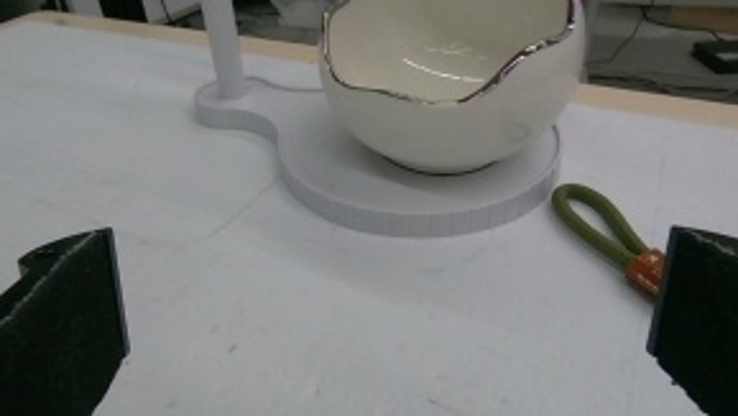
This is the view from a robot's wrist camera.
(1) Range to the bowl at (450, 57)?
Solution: 33.9 cm.
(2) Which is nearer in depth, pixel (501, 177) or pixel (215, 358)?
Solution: Pixel (215, 358).
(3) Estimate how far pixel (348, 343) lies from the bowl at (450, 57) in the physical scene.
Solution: 19.2 cm.
